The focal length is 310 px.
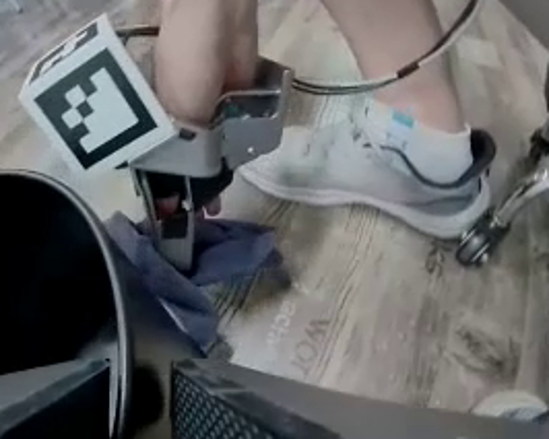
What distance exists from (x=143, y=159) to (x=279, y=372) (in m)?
0.248

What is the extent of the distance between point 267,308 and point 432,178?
0.710ft

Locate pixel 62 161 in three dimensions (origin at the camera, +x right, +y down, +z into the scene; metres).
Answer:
(-0.384, -0.111, 0.480)

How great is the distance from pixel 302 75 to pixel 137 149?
1.647ft

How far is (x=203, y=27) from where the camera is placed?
0.522 feet

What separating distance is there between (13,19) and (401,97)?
1991 mm

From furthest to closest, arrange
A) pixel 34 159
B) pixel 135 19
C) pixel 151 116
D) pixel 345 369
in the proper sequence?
pixel 135 19
pixel 34 159
pixel 345 369
pixel 151 116

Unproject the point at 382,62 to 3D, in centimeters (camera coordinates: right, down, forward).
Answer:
(11.2, -14.7, 29.9)

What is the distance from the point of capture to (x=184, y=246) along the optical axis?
0.748 ft

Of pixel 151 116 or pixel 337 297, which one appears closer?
pixel 151 116

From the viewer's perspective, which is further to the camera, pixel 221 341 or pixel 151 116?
pixel 221 341

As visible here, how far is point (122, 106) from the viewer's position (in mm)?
144

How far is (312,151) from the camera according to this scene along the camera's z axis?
397mm

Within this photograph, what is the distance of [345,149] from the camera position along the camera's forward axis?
368 mm

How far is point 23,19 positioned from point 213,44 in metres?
1.789

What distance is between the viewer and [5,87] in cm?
68.0

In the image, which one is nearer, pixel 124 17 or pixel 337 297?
pixel 337 297

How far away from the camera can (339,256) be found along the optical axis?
0.377 m

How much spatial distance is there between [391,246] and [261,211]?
0.161 m

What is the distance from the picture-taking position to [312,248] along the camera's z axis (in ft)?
1.255

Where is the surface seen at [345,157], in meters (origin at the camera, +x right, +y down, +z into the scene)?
(0.082, -0.069, 0.371)

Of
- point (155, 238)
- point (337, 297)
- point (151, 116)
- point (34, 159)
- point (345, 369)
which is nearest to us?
point (151, 116)

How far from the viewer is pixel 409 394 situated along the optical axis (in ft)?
0.978
